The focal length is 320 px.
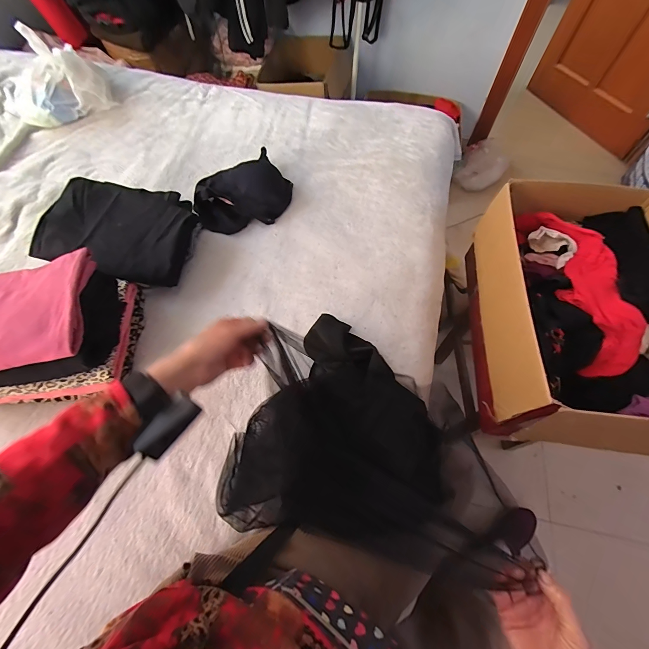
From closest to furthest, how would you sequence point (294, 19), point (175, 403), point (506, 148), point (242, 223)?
point (175, 403), point (242, 223), point (294, 19), point (506, 148)

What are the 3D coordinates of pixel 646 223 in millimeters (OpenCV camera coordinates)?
(654, -205, 639)

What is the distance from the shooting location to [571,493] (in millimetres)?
953

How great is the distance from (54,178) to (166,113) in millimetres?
320

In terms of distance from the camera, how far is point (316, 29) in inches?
50.34

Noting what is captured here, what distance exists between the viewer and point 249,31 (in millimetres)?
1032

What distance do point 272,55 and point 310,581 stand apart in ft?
5.433

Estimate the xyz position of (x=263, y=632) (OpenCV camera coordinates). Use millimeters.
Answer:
(-51, 254, 260)

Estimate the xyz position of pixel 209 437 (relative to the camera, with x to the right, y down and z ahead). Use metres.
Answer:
(-0.186, 0.183, 0.510)

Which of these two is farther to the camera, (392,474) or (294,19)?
(294,19)

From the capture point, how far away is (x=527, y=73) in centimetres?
176.5

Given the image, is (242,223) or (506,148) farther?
(506,148)

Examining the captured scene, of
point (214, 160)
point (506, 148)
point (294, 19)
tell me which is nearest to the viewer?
point (214, 160)

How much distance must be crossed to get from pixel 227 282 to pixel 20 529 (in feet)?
1.495

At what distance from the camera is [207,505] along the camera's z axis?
0.472 metres

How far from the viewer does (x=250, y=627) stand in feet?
0.856

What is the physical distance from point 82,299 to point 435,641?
29.00 inches

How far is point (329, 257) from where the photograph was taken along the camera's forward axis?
65.2cm

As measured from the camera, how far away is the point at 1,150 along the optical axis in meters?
0.757

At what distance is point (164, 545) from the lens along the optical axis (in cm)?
45.0

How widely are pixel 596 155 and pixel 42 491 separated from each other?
2.475 metres

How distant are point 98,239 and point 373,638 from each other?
70.7cm

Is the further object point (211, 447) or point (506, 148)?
point (506, 148)
